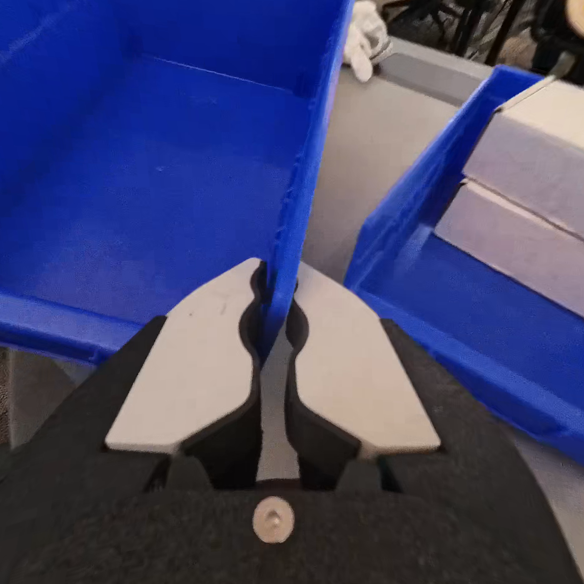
What's the range from the camera to the surface at (92,539)?
[a] 2.3 cm
[b] 4.6 cm
[b] 4.6 cm
The surface at (411,414) vs the surface at (187,87): is the first one nearer the camera?
[a] No
[b] Yes
[b] Yes
What's the straight distance from the surface at (304,341) over to the surface at (352,298)?
[a] 2.2 cm
[b] 0.5 cm
[c] 1.0 cm
[d] 4.7 cm
[a] 2.2 cm
What's the depth of the surface at (26,360) in this frame?
[a] 68.2 cm
[b] 39.3 cm
[c] 22.7 cm
[c] 22.7 cm
